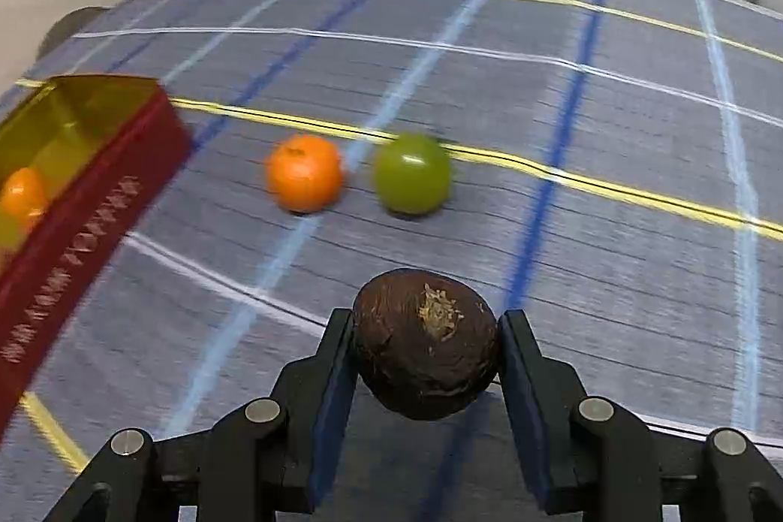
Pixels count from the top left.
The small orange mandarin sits 20.3 centimetres from the camera.
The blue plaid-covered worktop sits 17.1 centimetres from the camera.
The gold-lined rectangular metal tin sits 17.1 centimetres from the camera.
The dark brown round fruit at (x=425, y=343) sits 10.1 centimetres from the camera.
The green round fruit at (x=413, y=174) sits 19.2 centimetres from the camera.
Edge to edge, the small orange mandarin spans 3.8 centimetres.
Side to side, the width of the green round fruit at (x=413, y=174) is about 3.4 centimetres.
